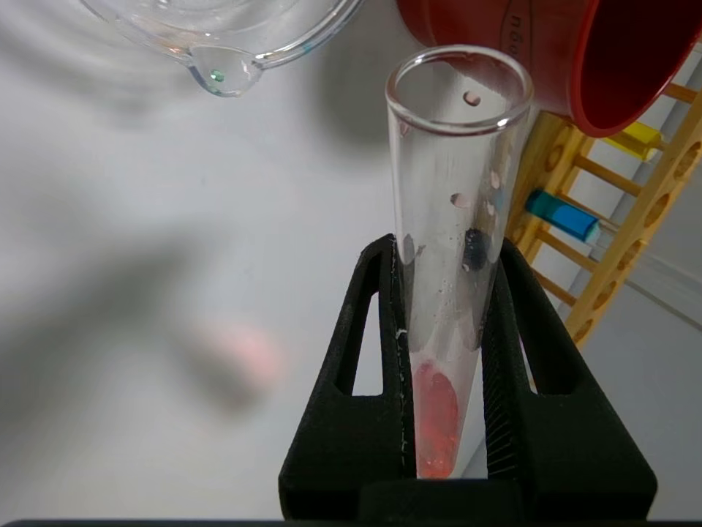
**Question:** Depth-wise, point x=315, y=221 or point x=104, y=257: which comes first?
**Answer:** point x=104, y=257

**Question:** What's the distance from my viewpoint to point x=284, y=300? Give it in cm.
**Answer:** 24.9

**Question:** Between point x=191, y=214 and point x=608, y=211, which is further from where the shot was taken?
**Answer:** point x=608, y=211

